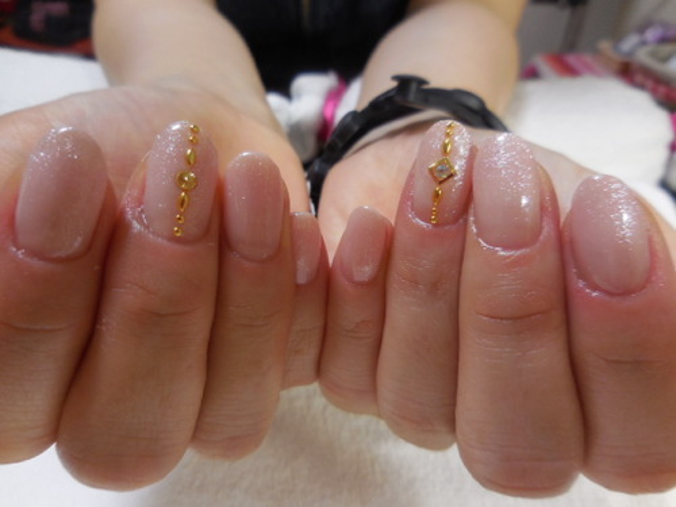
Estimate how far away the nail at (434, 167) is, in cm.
9.4
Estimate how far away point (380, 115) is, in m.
0.16
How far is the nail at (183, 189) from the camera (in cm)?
8.6
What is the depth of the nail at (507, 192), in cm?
8.7
